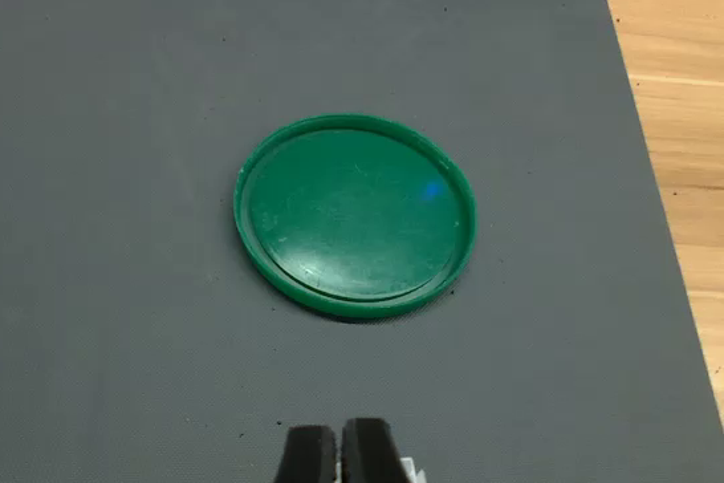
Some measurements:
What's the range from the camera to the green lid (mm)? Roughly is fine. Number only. 285
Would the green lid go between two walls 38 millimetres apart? No
